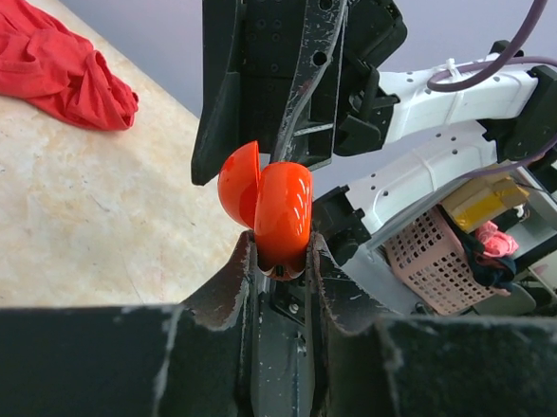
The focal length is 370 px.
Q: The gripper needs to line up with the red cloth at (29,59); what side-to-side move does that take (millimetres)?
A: 288 millimetres to the left
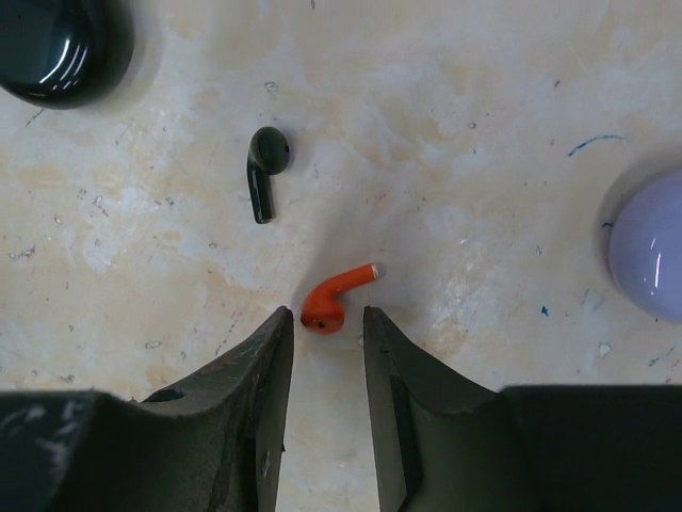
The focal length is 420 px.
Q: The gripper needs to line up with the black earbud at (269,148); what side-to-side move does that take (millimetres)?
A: 19 millimetres to the left
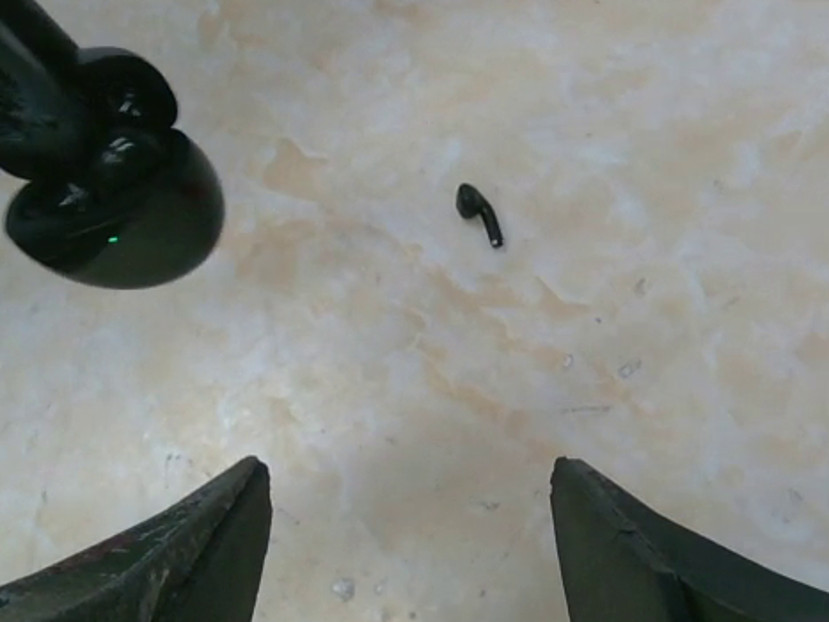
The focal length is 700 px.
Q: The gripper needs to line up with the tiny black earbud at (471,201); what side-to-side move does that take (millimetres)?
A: 22 millimetres to the right
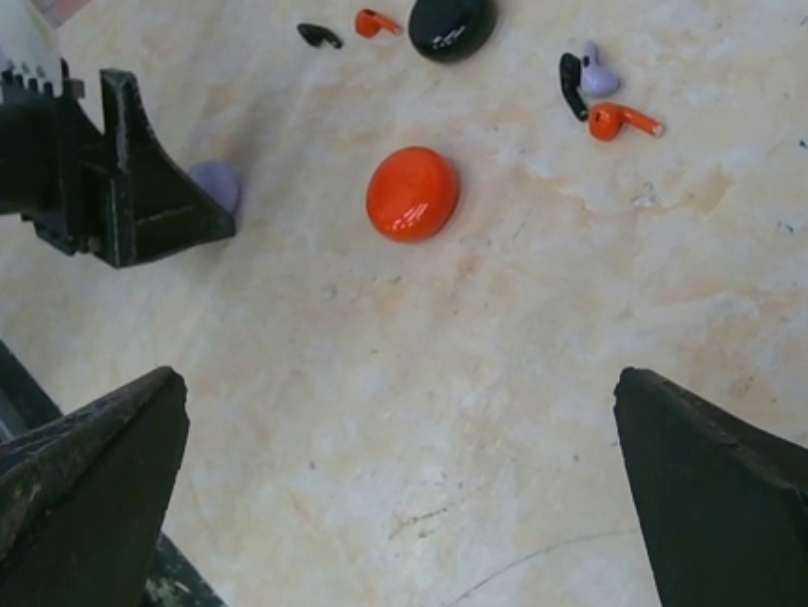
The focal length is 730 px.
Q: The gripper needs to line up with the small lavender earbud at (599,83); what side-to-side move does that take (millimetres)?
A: 84 millimetres to the right
